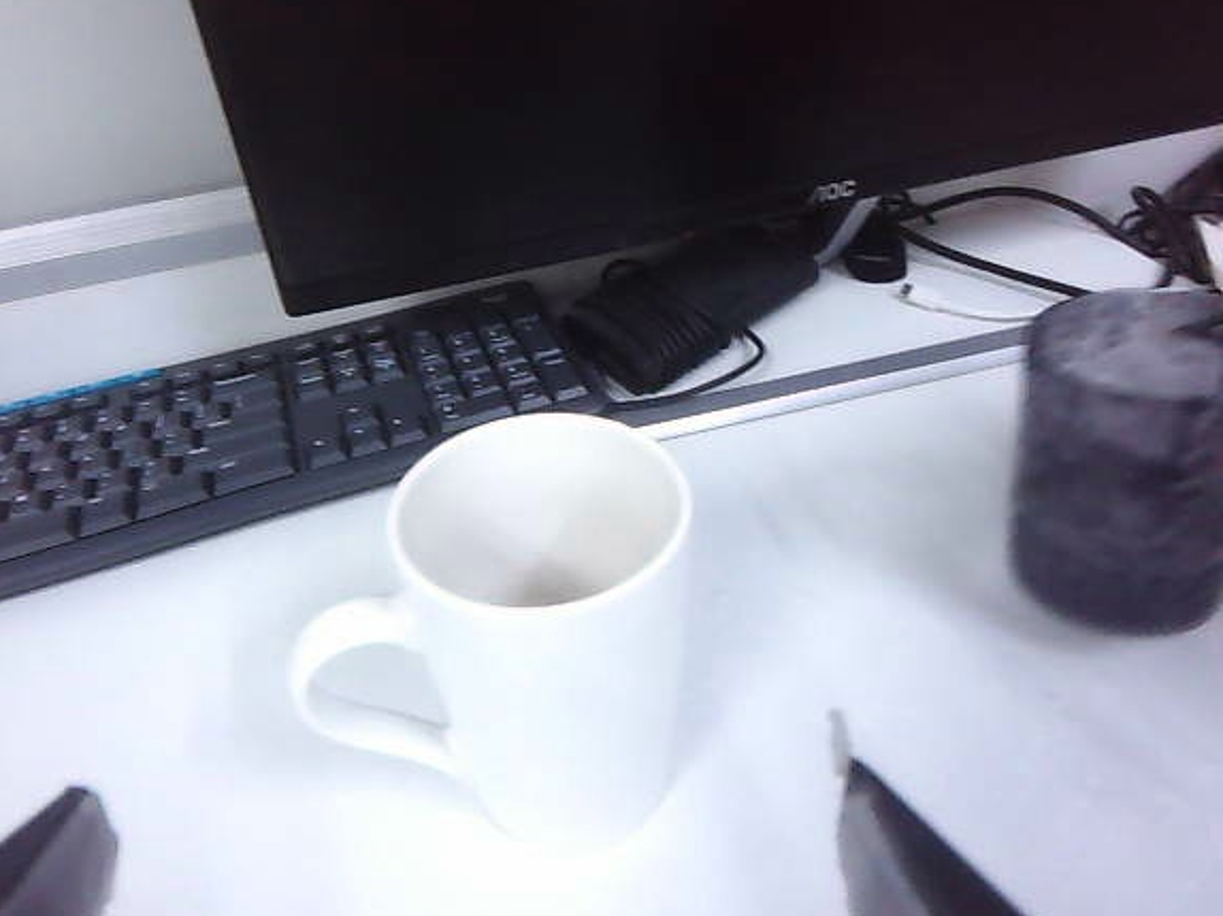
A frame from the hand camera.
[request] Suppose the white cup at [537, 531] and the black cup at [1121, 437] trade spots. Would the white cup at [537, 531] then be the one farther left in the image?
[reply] no
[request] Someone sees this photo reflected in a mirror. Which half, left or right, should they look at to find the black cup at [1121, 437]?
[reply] left
